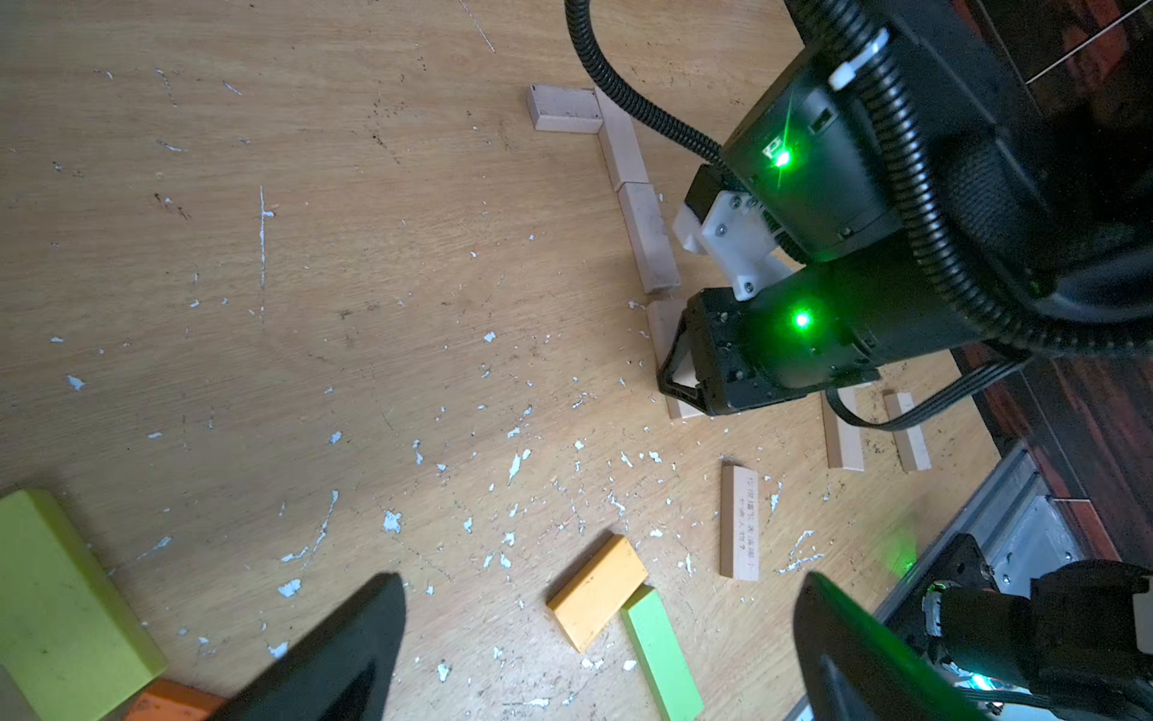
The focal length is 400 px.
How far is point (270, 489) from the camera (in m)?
0.20
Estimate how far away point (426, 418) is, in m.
0.24
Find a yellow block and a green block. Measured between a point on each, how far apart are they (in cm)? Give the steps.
Yellow block: pixel (610, 577), depth ≈ 24.9 cm
Green block: pixel (642, 611), depth ≈ 25.4 cm
Gap in the image plane ≈ 3.1 cm
Depth gap = 25.4 − 24.9 = 0.5 cm
Total distance = √(gap in the image plane² + depth gap²) = √(3.1² + 0.5²) = 3.1 cm
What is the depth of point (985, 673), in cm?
31.9
